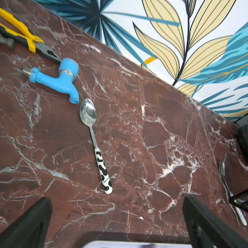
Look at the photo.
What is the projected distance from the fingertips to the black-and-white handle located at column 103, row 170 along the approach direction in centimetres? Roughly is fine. Approximately 14 centimeters
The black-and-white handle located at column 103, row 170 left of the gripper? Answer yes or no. Yes
